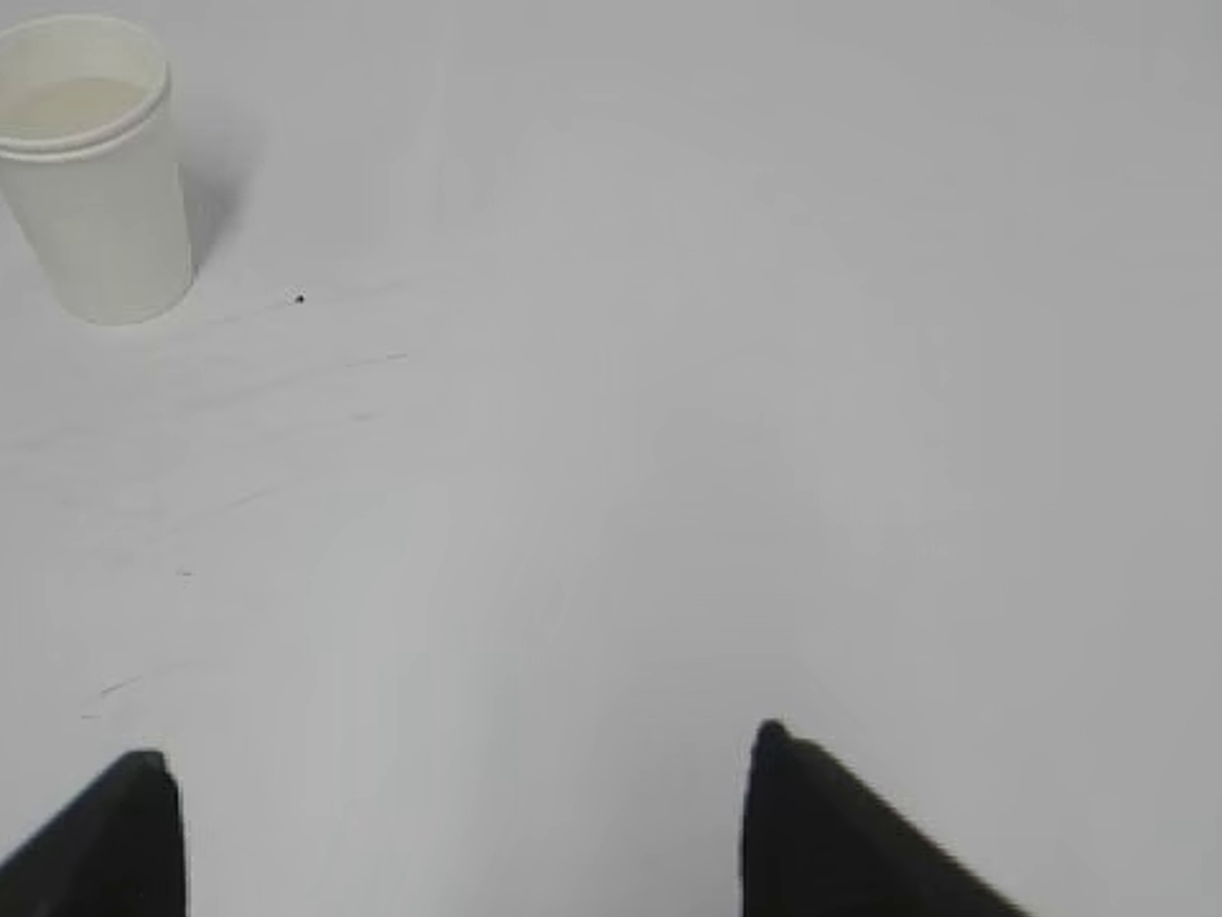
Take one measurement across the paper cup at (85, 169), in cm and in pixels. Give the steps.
True span ≈ 6.0 cm
Edge pixels: (14, 210), (169, 122)
Span in pixels = √((169 − 14)² + (210 − 122)²) = 178 px
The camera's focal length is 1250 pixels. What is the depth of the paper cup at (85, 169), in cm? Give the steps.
Depth = focal length × true span ÷ span in pixels = 1250 × 6.0 ÷ 178 = 42.1 cm
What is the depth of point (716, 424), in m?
0.439
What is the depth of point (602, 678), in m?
0.380
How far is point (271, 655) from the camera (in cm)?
38.7
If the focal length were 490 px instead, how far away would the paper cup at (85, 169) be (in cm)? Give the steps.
Depth = focal length × true span ÷ span in pixels = 490 × 6.0 ÷ 178 = 16.5 cm
